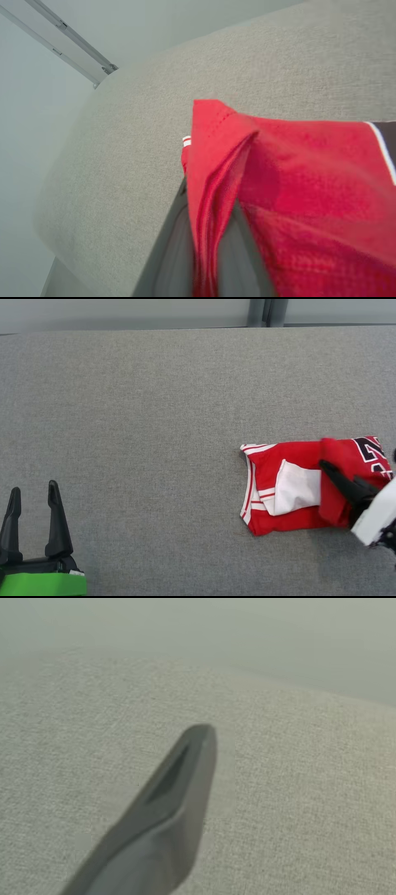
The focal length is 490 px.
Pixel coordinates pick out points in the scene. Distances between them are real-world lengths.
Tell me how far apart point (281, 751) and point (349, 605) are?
16.90 inches

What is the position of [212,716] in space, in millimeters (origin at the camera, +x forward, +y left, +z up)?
(413, -13, 26)

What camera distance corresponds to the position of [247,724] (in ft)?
1.33

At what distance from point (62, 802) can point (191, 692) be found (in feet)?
0.55

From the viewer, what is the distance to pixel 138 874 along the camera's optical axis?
78 millimetres

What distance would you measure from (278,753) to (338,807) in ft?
0.23

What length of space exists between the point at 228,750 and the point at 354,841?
0.391 feet

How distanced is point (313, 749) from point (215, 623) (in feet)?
1.51

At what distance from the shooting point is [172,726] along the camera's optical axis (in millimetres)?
397

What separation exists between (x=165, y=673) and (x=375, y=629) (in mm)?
399

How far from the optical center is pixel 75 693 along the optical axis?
0.44 meters

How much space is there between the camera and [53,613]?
86.7cm

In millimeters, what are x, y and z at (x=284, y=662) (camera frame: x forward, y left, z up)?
(790, -143, 140)

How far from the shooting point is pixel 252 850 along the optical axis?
0.964 ft

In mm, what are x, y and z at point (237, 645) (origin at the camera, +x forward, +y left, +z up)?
(799, -65, 167)

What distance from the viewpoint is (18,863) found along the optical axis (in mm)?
289

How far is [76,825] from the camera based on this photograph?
12.24 inches

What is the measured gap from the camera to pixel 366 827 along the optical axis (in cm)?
31.0
